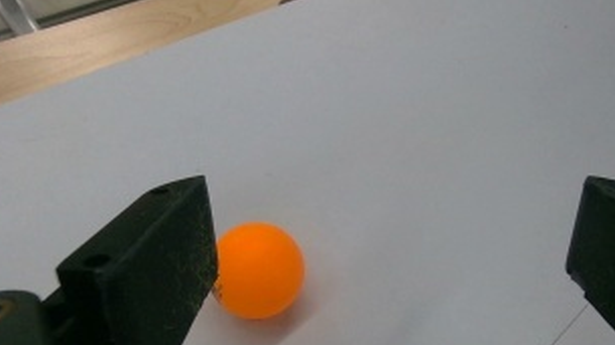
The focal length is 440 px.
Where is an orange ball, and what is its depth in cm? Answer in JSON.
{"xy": [259, 255], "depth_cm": 16.8}
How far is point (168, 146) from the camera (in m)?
0.241
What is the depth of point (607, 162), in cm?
27.0
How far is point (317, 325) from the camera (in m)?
0.191
